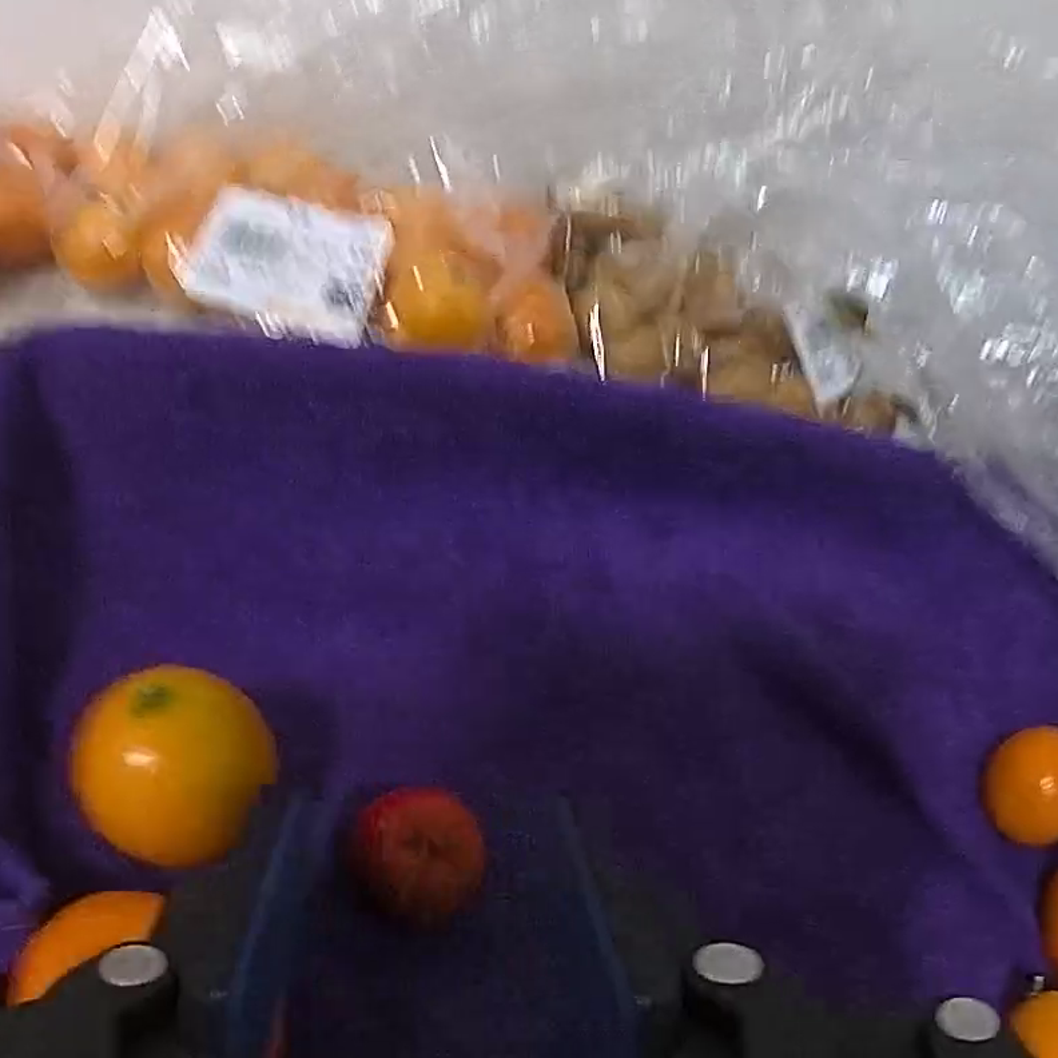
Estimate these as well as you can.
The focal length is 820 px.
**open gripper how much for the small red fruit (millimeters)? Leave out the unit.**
22

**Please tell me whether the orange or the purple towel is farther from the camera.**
purple towel

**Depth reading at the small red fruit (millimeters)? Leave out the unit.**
131

